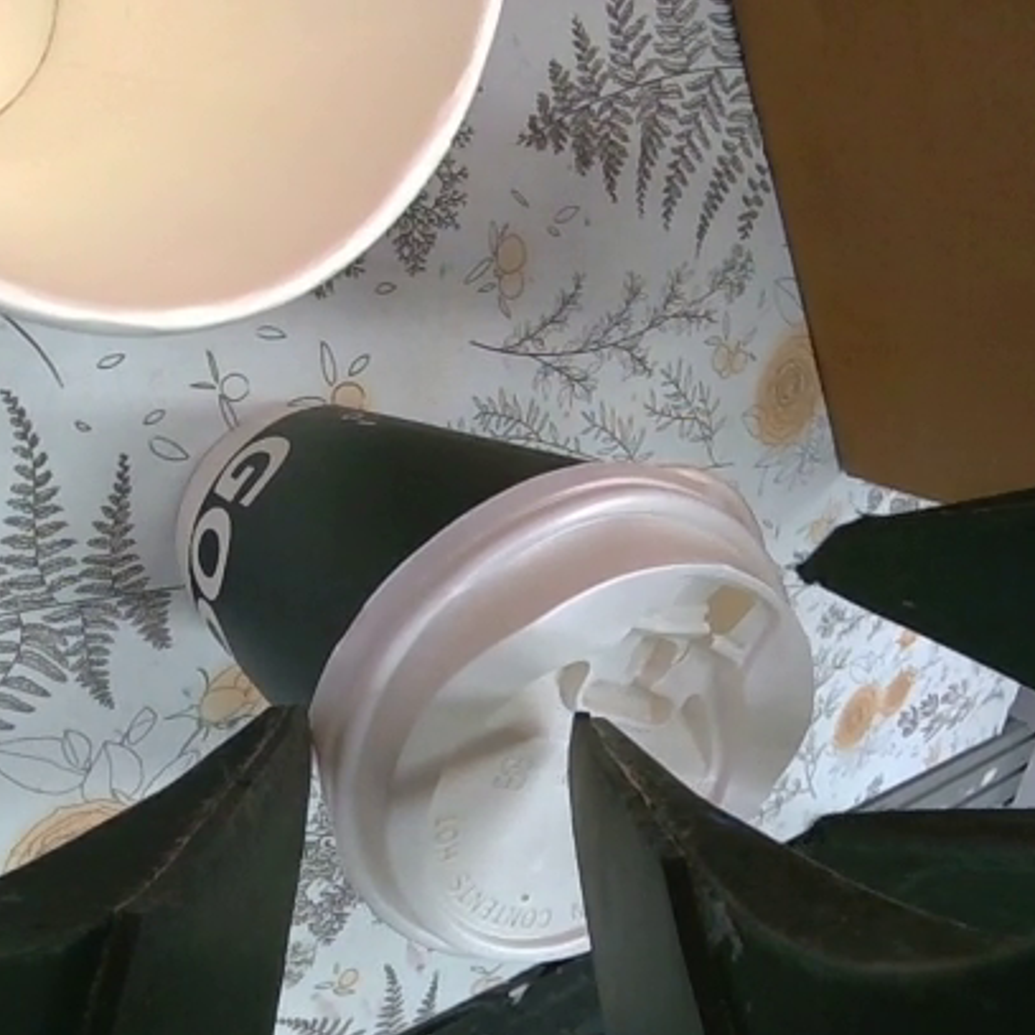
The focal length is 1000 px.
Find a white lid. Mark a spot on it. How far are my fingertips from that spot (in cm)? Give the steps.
Where the fingertips would meet: pixel (438, 735), depth ≈ 14.9 cm
White lid: pixel (606, 591), depth ≈ 14.0 cm
Forward = object depth − fingertip depth = 14.0 − 14.9 = -0.9 cm
Right of the fingertips ≈ 2.4 cm
Down from the fingertips ≈ -2.1 cm
Distance = √(forward² + right² + down²) = √((-0.9)² + 2.4² + (-2.1)²) = 3.3 cm
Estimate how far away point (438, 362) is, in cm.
26.1
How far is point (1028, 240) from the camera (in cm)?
26.8
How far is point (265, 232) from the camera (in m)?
0.107
